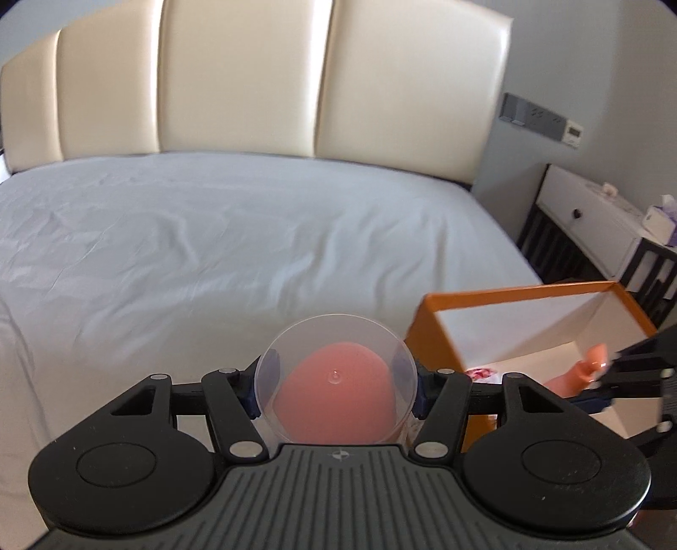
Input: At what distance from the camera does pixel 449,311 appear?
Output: around 9.1 inches
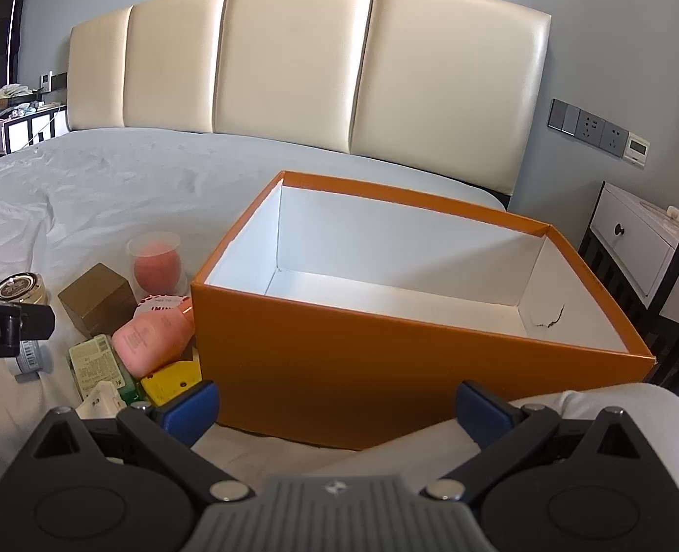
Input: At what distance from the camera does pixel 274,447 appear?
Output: around 9.4 inches
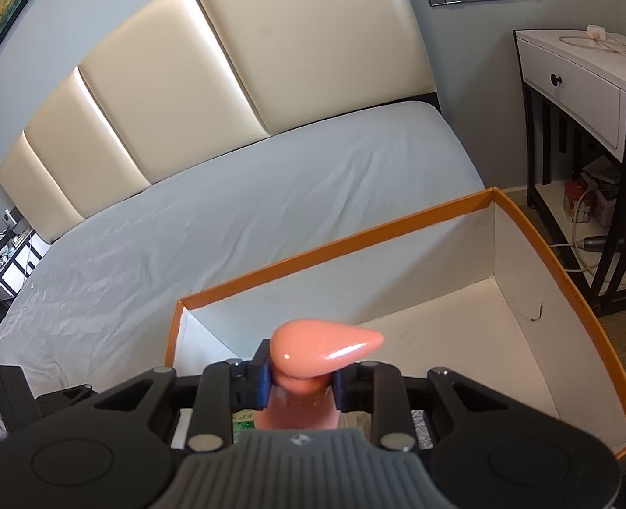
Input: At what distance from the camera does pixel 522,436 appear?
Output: around 2.0 inches
